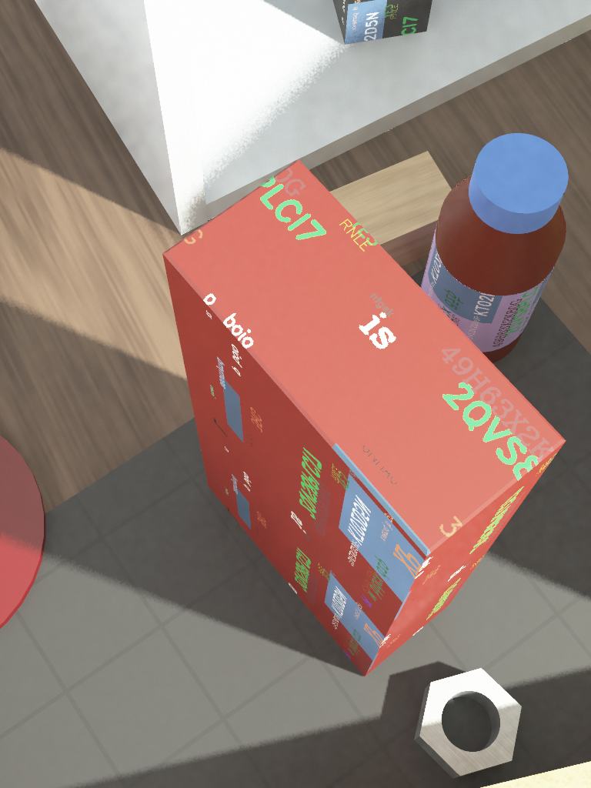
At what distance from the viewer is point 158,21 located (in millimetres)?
359

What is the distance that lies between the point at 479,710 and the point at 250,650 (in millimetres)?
85

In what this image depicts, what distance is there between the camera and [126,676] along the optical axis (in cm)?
41.4

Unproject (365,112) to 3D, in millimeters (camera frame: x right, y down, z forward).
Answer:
(30, -120, 489)

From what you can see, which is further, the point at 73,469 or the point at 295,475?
the point at 73,469

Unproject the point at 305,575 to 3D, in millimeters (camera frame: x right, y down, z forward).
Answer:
(3, 61, 382)

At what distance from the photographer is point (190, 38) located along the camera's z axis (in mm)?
502

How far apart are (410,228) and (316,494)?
188 millimetres

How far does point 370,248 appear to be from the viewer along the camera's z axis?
0.266 metres

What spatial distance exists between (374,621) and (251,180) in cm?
21.5

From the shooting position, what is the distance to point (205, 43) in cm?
50.1

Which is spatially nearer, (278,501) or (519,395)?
(519,395)

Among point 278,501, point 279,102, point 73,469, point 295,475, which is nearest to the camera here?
point 295,475

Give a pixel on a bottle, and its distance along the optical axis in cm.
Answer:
(499,241), 37.8 cm

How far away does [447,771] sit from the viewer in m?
0.400

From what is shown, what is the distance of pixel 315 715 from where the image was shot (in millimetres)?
409

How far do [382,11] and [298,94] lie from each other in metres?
0.049

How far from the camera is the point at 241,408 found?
301 millimetres
